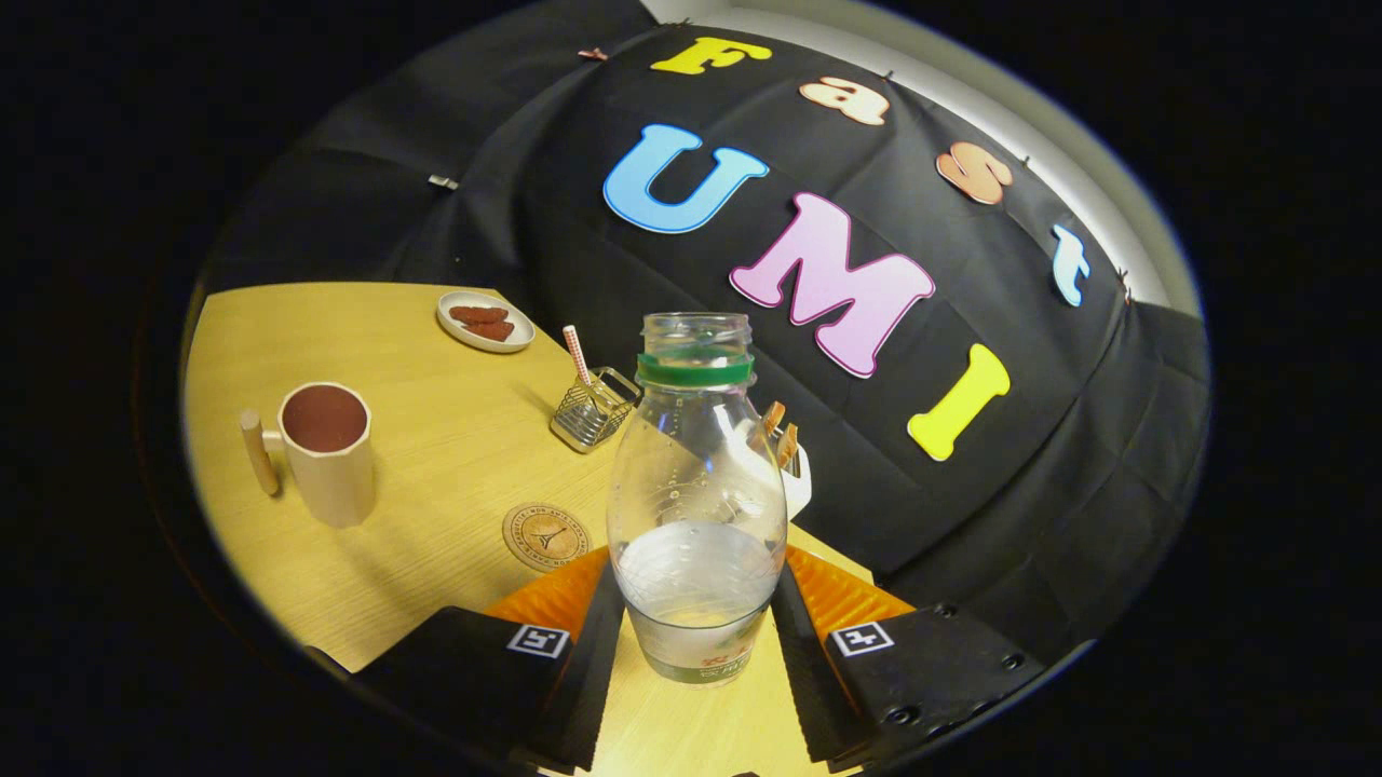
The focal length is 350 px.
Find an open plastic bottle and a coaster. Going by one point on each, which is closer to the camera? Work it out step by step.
Open plastic bottle: pixel (695, 486), depth ≈ 9.2 cm
Coaster: pixel (545, 534), depth ≈ 30.6 cm
Depths: 9.2 < 30.6
Closer: open plastic bottle
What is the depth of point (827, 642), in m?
0.06
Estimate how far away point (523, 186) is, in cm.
68.6
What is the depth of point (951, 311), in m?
0.57
